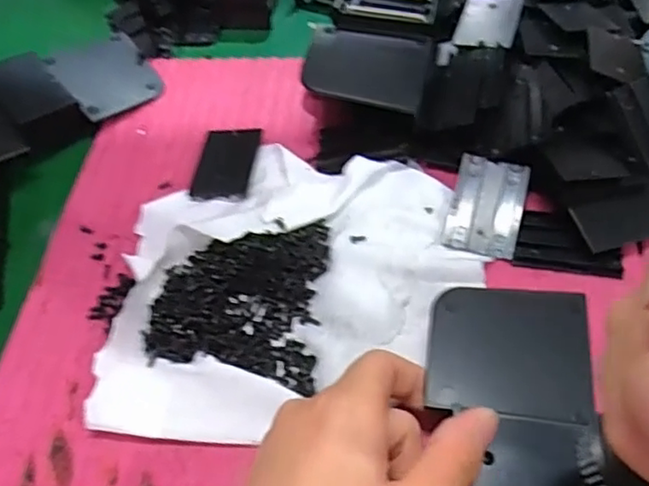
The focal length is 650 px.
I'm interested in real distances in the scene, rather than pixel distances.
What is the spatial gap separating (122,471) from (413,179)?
0.676ft

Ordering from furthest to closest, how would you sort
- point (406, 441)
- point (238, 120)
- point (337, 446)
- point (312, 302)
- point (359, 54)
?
1. point (238, 120)
2. point (359, 54)
3. point (312, 302)
4. point (406, 441)
5. point (337, 446)

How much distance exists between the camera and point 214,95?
435 mm

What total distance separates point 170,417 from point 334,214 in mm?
133

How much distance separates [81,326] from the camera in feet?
1.10

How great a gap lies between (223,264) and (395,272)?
0.294 feet

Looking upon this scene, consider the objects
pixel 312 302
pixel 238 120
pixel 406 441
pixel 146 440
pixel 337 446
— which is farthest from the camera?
pixel 238 120

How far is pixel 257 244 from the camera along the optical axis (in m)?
0.34

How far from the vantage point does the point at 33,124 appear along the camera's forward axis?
1.325 ft

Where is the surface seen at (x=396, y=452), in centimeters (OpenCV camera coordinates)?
(2.8, 8.1, 25.4)

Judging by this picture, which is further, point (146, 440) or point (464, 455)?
point (146, 440)

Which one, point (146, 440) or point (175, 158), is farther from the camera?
point (175, 158)

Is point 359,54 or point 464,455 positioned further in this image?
point 359,54

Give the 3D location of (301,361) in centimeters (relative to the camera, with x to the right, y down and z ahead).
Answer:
(-1.1, 5.6, 30.9)

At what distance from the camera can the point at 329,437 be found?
0.706 ft

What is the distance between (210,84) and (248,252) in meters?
0.16

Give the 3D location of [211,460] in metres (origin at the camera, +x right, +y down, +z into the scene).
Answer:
(-0.050, 0.097, 0.294)

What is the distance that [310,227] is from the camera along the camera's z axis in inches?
13.74

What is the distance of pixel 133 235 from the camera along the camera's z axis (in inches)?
14.43

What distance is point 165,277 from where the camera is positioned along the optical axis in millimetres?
342

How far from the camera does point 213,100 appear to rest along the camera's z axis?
433 millimetres

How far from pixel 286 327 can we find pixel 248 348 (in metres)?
0.02

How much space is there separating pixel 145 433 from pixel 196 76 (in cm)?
25.5
